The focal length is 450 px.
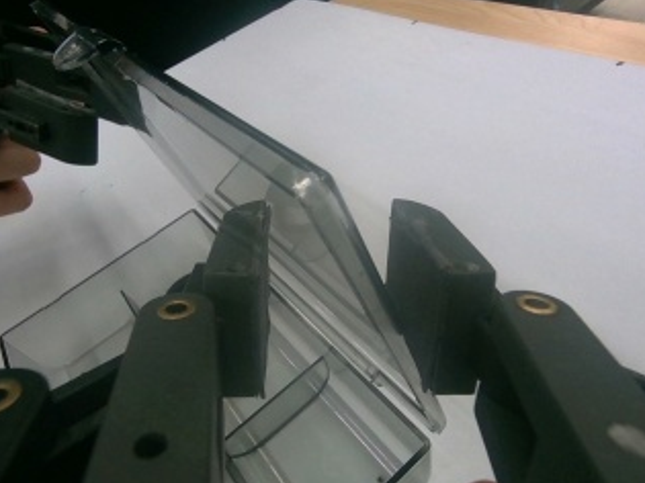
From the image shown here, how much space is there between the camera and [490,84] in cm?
35.5

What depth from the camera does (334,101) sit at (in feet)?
1.267

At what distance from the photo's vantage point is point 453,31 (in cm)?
42.7

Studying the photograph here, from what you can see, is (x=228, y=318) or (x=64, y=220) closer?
(x=228, y=318)

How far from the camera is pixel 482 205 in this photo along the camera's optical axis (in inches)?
10.73

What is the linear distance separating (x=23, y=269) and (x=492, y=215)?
1.089 ft

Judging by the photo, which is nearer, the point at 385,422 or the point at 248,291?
the point at 248,291

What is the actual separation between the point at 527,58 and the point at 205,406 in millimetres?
401

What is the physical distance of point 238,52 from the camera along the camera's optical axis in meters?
0.500

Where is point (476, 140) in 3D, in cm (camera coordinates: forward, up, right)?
(31.4, 7.0, 10.6)

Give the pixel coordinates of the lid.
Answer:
[295, 224]

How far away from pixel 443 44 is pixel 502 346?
1.326 feet

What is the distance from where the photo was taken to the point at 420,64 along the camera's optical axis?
1.307 feet

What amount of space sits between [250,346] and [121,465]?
0.033 m

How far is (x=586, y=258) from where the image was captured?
0.235m

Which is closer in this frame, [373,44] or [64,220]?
[64,220]

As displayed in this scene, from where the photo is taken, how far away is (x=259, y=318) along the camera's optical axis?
3.10 inches

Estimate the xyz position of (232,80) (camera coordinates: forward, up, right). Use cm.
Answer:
(45.4, 16.6, -9.4)
